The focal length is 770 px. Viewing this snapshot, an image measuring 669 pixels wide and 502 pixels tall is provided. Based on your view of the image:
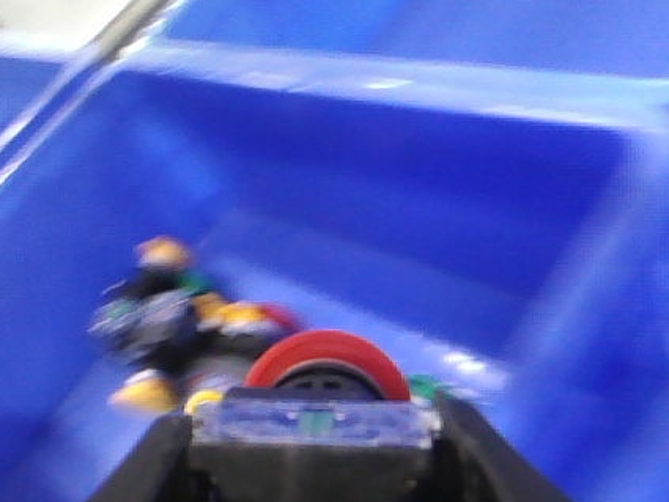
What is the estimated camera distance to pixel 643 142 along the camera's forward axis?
0.968 feet

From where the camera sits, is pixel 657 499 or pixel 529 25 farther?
pixel 529 25

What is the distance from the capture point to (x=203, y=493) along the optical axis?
0.336 feet

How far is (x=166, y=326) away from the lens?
0.51 metres

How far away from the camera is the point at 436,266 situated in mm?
504

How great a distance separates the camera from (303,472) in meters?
0.10

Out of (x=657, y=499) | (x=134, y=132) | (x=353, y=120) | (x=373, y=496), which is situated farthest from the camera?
(x=134, y=132)

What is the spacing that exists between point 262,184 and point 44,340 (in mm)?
201

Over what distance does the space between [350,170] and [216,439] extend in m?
0.38

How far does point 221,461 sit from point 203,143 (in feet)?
1.65

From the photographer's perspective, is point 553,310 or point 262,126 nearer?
point 553,310

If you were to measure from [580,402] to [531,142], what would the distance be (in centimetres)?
12.2

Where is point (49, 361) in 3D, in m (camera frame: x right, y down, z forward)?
(-0.216, 0.084, 0.580)

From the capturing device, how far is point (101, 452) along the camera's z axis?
548 millimetres

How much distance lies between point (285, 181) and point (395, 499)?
45.2 cm

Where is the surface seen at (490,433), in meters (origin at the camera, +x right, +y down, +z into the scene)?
(0.020, 0.024, 0.103)

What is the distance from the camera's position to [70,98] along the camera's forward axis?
0.58 m

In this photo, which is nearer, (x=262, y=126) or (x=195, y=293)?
(x=262, y=126)

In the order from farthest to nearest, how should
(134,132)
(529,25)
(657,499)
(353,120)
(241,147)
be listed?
(529,25), (134,132), (241,147), (353,120), (657,499)

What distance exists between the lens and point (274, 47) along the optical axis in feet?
2.17

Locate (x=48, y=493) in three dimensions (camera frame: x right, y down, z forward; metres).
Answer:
(-0.203, 0.172, 0.543)

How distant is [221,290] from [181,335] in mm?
87

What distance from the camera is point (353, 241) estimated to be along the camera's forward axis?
555 millimetres
